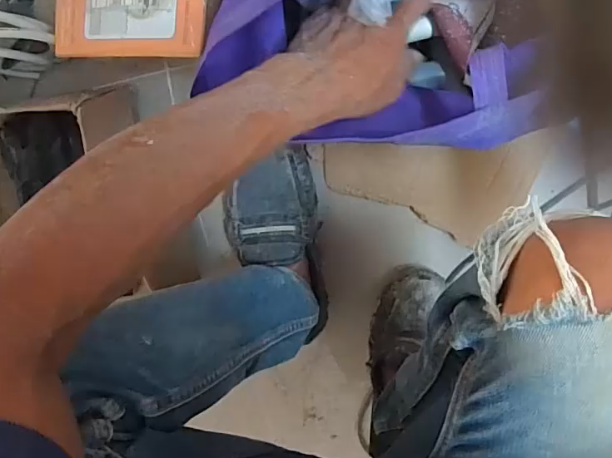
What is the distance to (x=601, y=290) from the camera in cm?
19.1

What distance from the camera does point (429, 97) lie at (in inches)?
15.82

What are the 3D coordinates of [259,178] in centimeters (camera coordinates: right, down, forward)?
(-5.3, -5.6, 58.0)

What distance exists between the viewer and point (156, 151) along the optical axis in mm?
248

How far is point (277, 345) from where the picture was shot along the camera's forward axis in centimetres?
49.6

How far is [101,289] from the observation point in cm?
22.1

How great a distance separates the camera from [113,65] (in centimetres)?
54.9

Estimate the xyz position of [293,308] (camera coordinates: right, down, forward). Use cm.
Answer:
(-1.4, 8.2, 53.0)

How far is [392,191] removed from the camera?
59.0 cm

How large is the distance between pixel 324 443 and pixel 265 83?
0.65m

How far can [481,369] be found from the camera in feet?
0.80

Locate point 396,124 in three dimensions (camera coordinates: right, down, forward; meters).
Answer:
(0.070, -0.083, 0.395)

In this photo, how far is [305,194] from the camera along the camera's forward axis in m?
0.57
